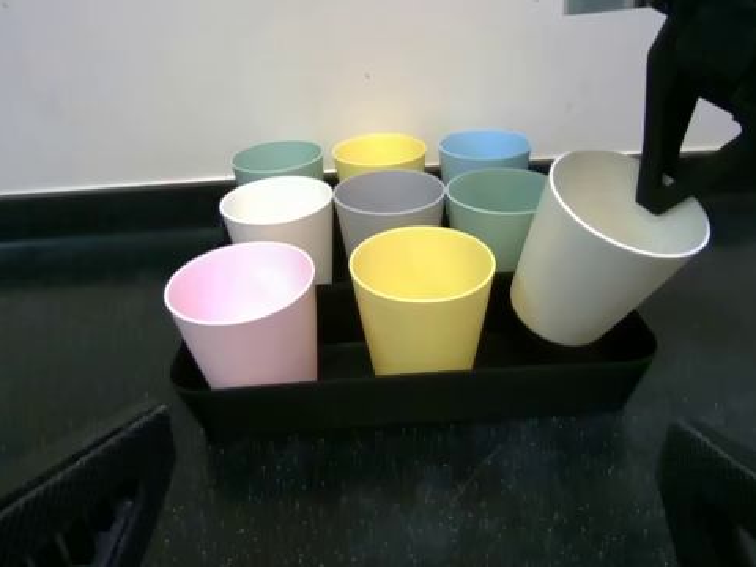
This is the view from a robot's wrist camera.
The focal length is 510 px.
[request] Reading this image like a line of Arabic text, which would you reach first, the pink cup at <240, 292> or the blue cup at <492, 144>?
1) the pink cup 2) the blue cup
[reply] 2)
[request] When passing the pink cup at <240, 292> over to the white cup at <605, 251>, does the object travel leftward in the photo?
1) no 2) yes
[reply] 1)
[request] On the horizontal interval spanning the centers of the white cup at <605, 251> and the grey cup at <388, 199>, which end, right or left, is the grey cup at <388, 199> at?
1) left 2) right
[reply] 1)
